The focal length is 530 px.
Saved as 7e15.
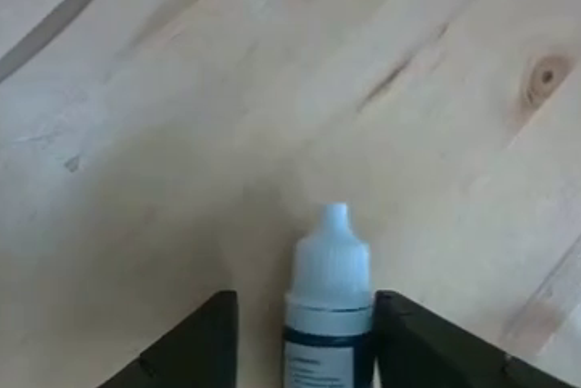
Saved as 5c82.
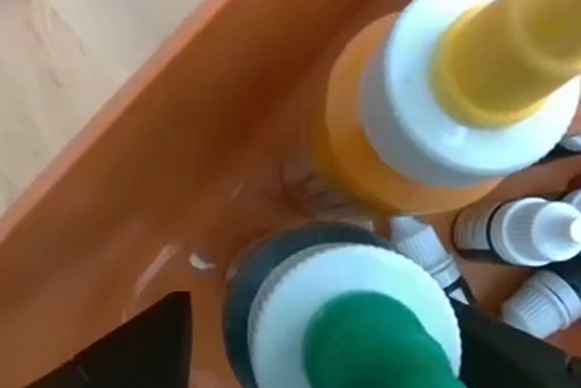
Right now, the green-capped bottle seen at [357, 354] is 5.6 cm from the gripper tips.
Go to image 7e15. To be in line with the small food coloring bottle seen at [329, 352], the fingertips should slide 0.1 cm to the right.
